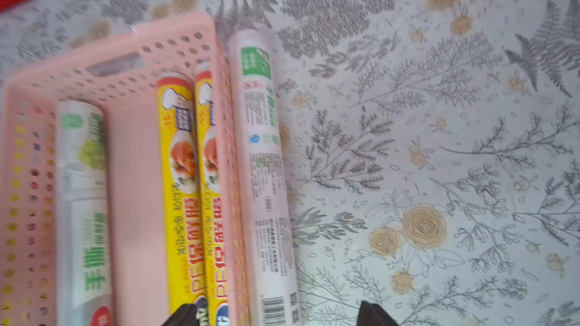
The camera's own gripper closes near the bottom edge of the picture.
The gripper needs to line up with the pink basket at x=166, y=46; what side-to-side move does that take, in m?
0.119 left
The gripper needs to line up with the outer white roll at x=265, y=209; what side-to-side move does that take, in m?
0.012 left
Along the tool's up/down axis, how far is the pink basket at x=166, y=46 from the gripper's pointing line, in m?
0.106 up
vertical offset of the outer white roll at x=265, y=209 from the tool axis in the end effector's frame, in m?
0.024 down
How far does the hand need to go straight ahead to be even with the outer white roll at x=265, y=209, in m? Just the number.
0.123
